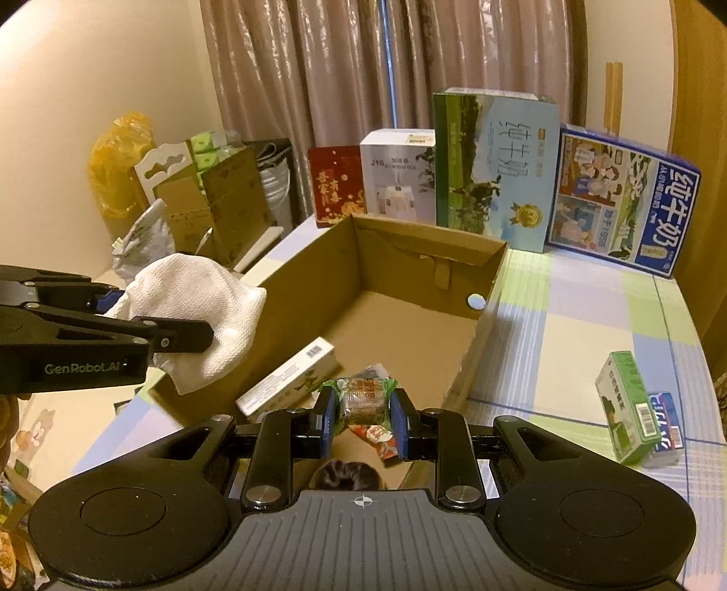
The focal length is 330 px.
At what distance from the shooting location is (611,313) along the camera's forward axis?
0.419 m

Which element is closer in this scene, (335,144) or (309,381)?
(309,381)

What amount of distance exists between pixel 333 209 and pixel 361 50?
3.411 ft

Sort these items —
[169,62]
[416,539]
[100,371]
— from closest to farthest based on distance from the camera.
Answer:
1. [416,539]
2. [100,371]
3. [169,62]

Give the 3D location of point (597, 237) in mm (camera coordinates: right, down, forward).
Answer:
(429, -140, 501)

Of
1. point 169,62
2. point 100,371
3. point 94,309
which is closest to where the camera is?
point 100,371

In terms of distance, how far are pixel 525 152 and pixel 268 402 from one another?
502mm

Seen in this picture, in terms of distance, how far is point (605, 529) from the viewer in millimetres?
39

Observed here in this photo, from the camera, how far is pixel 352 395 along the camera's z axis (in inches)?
5.38

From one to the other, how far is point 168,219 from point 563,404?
1.331 metres

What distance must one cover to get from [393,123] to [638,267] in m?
1.189

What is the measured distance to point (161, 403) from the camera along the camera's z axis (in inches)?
9.32

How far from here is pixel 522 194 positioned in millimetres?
493

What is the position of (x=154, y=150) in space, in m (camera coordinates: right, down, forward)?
(-0.907, -0.721, 1.164)

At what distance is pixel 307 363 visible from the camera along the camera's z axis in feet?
1.209

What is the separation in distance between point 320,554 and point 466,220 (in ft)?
1.949

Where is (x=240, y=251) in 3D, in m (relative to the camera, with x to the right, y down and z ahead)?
(-0.483, -0.254, 1.286)

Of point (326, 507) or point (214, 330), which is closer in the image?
point (326, 507)

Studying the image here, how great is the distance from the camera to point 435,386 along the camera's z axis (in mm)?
375

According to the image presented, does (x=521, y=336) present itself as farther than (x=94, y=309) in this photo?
Yes

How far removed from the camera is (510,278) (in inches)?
19.92

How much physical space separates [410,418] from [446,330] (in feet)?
1.137

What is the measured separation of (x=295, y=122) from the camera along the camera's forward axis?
143.3 cm
